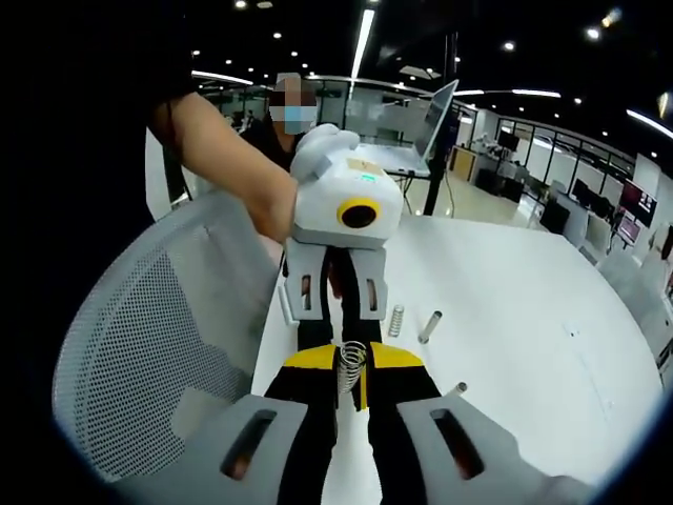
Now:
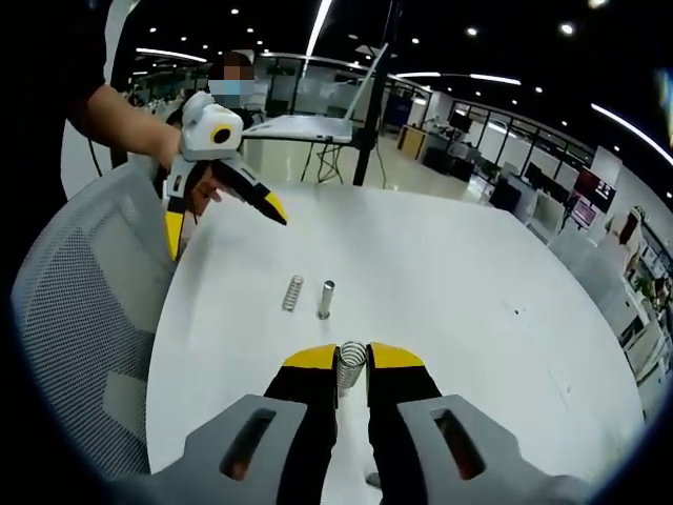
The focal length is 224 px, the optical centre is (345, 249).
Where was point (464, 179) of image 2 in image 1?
[514, 199]
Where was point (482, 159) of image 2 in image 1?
[530, 178]
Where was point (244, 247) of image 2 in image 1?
hidden
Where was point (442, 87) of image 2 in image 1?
[486, 105]
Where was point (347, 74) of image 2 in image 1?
[393, 95]
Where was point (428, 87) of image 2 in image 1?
[473, 106]
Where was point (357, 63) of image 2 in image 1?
[402, 84]
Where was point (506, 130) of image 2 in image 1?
[551, 146]
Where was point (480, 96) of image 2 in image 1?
[523, 111]
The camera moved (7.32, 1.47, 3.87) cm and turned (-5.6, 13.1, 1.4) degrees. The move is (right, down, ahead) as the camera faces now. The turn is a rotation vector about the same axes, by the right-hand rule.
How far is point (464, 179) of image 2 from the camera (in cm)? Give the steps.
Match in image 1: (514, 199)
Lens distortion: too large to triangulate
Estimated depth: about 437.3 cm
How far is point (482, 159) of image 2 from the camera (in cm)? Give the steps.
Match in image 1: (530, 178)
Lens distortion: too large to triangulate
Estimated depth: about 428.2 cm
